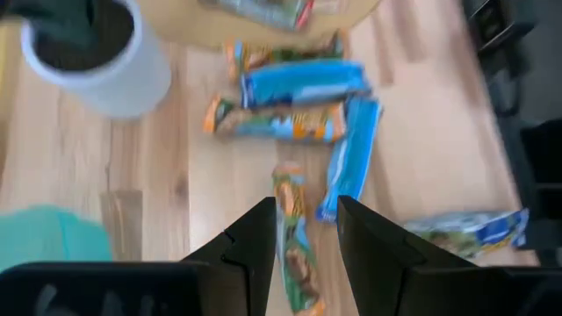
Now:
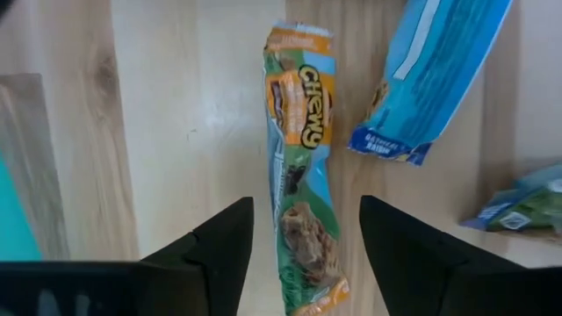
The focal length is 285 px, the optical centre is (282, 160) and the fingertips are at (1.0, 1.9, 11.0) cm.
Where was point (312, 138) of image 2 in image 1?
[297, 212]
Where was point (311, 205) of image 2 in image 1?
[300, 247]
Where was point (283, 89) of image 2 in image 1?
[282, 191]
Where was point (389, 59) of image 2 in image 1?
[328, 176]
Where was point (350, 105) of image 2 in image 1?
[313, 200]
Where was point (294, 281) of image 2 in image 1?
[295, 292]
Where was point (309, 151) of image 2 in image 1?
[297, 219]
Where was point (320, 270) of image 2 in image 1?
[308, 283]
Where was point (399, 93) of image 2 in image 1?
[334, 190]
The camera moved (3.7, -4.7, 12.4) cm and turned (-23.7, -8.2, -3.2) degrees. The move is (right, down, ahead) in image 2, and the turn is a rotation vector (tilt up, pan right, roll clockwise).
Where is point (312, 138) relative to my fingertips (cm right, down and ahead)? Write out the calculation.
In image 1: (297, 212)
Lens distortion: small
With the camera's turn undone = (297, 212) rotated by (23.7, 8.2, 3.2) degrees = (340, 94)
Shift in y = 94 - 138 = -44 px
Pixels from centre = 94 - 160 = -66 px
Depth = (focal length * move down - pixels from centre * move ahead) / shift = (285 * (-4.7) - (-66) * 12.4) / (-44) = (-1339.5 - (-818.4)) / (-44) = -521.1 / (-44) = 11.8 cm
Right of the camera = (x - centre x) * depth / focal length = (312 - 282) * 11.8 / 285 = 1.2 cm
Down from the camera = (y - centre y) * depth / focal length = (138 - 160) * 11.8 / 285 = -0.9 cm
Offset = (right, down, depth) - fingertips = (1.2, -0.9, 11.8) - (1.0, 1.9, 11.0) = (0.2, -2.8, 0.8) cm
If I closed now, would that point be between the fingertips? no
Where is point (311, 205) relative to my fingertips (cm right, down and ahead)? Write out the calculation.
In image 1: (300, 247)
Lens distortion: small
With the camera's turn undone = (300, 247) rotated by (23.7, 8.2, 3.2) degrees = (339, 129)
Shift in y = 129 - 205 = -76 px
Pixels from centre = 129 - 160 = -31 px
Depth = (focal length * move down - pixels from centre * move ahead) / shift = (285 * (-4.7) - (-31) * 12.4) / (-76) = (-1339.5 - (-384.4)) / (-76) = -955.1 / (-76) = 12.6 cm
Right of the camera = (x - centre x) * depth / focal length = (311 - 282) * 12.6 / 285 = 1.3 cm
Down from the camera = (y - centre y) * depth / focal length = (205 - 160) * 12.6 / 285 = 2.0 cm
Offset = (right, down, depth) - fingertips = (1.3, 2.0, 12.6) - (1.0, 1.9, 11.0) = (0.3, 0.1, 1.6) cm
If I closed now, would that point be between the fingertips? no
